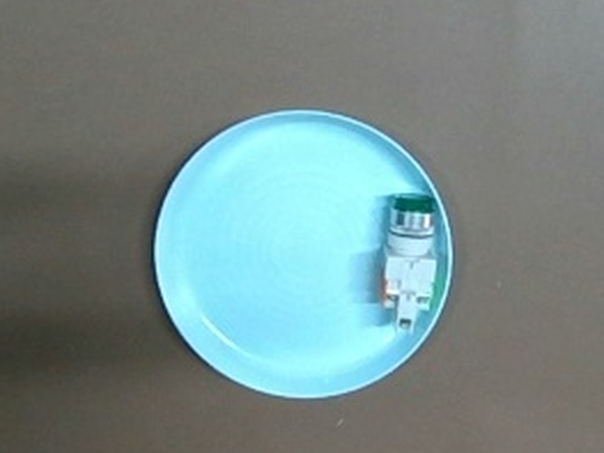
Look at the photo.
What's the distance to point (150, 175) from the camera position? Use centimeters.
Roughly 56.6 centimeters.
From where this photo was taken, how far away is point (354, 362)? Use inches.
22.8 inches or so.
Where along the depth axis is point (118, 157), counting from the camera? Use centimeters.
It's roughly 56.5 centimeters from the lens.
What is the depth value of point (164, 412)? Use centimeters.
Maybe 60.2 centimeters.
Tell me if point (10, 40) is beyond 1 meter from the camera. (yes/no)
no
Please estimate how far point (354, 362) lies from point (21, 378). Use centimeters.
~22.2 centimeters
